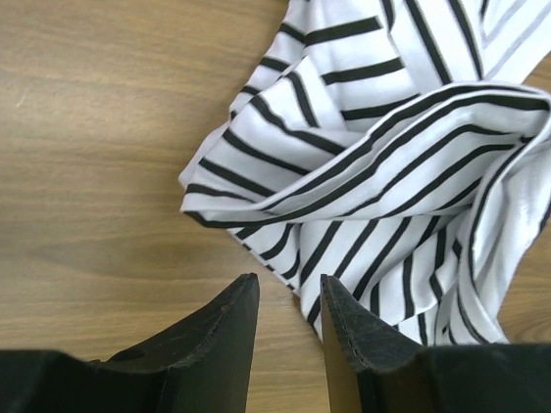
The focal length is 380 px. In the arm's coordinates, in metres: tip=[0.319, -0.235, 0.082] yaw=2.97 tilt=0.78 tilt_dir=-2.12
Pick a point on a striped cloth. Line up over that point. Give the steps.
Striped cloth: pixel (380, 159)
Going straight down, the gripper lands at: (253, 252)
Gap right in the image ≈ 0.044 m
Gap up in the image ≈ 0.048 m
Image right, in the arm's axes = (cos(yaw), sin(yaw)) = (cos(2.97), sin(2.97)) = (-0.985, 0.171)
Image up, in the arm's axes = (-sin(yaw), cos(yaw)) = (-0.171, -0.985)
Move = gap right * image right + gap up * image up = 0.044 * (-0.985, 0.171) + 0.048 * (-0.171, -0.985) = (-0.052, -0.040) m
Goal = tip + move = (0.319, -0.235) + (-0.052, -0.040) = (0.267, -0.275) m
Distance to move = sqrt((-0.052)^2 + (-0.040)^2) = 0.066 m
Lined up to begin with (within 0.02 m)? 0.066 >= 0.02, so no
